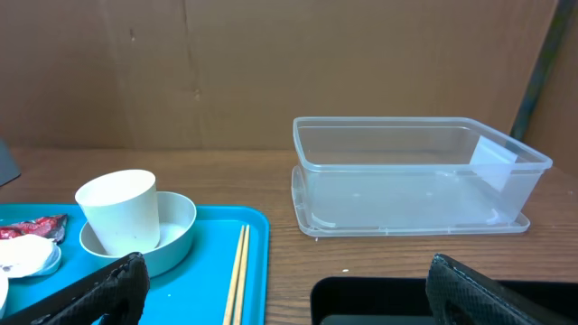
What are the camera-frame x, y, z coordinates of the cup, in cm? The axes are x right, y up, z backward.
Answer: [-16.1, -6.0, -29.8]
